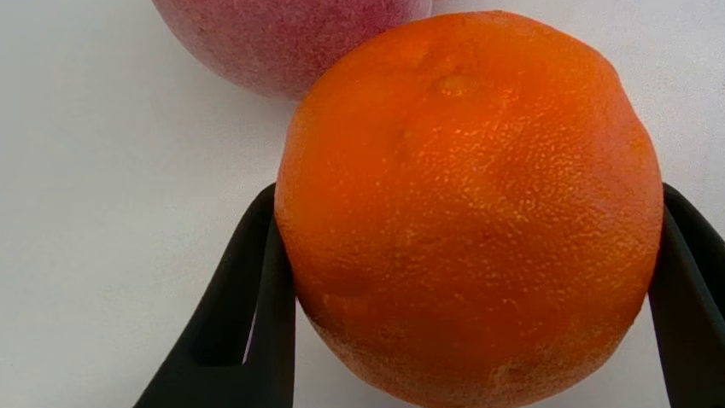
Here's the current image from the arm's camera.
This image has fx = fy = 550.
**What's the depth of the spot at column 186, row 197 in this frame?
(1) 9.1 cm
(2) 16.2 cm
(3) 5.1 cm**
2

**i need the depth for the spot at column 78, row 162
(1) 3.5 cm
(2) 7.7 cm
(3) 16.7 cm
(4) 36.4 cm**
3

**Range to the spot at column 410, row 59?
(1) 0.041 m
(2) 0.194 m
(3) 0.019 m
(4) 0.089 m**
4

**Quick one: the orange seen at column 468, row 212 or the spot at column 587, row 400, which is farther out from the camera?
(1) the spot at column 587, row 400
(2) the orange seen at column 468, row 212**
1

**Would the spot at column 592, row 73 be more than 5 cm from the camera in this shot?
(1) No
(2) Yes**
2

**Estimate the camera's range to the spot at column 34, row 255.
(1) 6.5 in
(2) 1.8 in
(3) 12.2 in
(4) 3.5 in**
1

